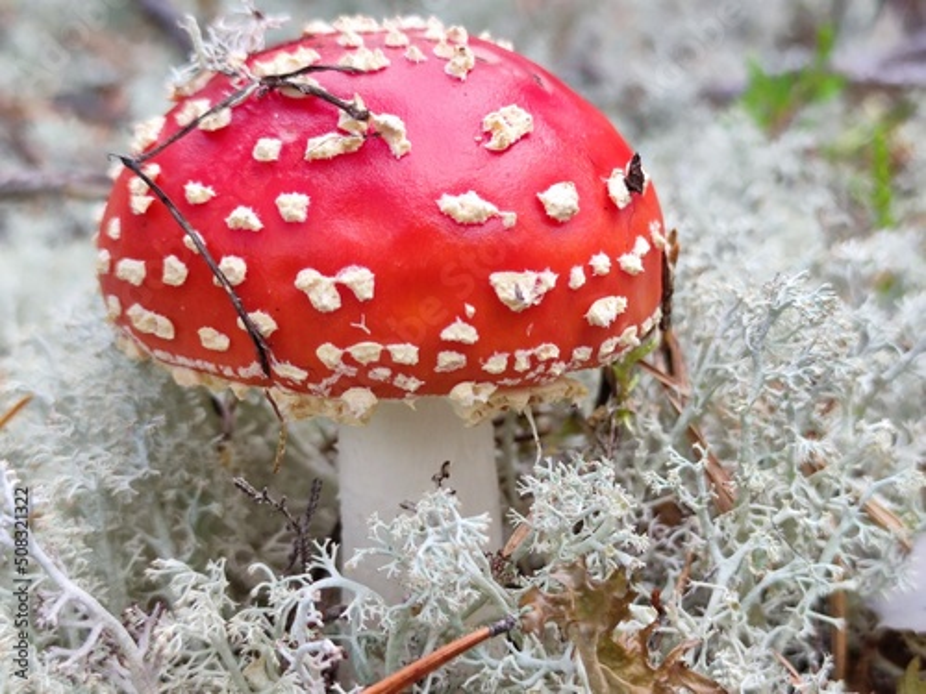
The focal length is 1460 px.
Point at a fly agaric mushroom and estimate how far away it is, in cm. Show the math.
Position in the image: (387, 245)
Endpoints: (104, 217), (660, 272)
Size in pixels = sqrt((660 - 104)^2 + (272 - 217)^2) = 559 px
Physical size ≈ 7.8 cm
Distance = focal length * physical size / size in pixels = 1460 * 7.8 / 559 = 20.4 cm
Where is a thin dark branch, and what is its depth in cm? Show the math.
Position in the image: (208, 261)
Endpoints: (123, 156), (271, 376)
Size in pixels = sqrt((271 - 123)^2 + (376 - 156)^2) = 265 px
Physical size ≈ 3.7 cm
Distance = focal length * physical size / size in pixels = 1460 * 3.7 / 265 = 20.4 cm
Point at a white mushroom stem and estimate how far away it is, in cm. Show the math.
Position in the image: (410, 474)
Endpoints: (341, 528), (489, 422)
Size in pixels = sqrt((489 - 341)^2 + (528 - 422)^2) = 182 px
Physical size ≈ 2.9 cm
Distance = focal length * physical size / size in pixels = 1460 * 2.9 / 182 = 23.3 cm
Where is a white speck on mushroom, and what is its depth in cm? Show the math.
Position in the image: (471, 210)
Endpoints: (437, 200), (515, 219)
Size in pixels = sqrt((515 - 437)^2 + (219 - 200)^2) = 80 px
Physical size ≈ 1.1 cm
Distance = focal length * physical size / size in pixels = 1460 * 1.1 / 80 = 20.1 cm
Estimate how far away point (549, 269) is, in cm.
20.2
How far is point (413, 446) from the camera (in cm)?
23.1
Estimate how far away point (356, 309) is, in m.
0.197
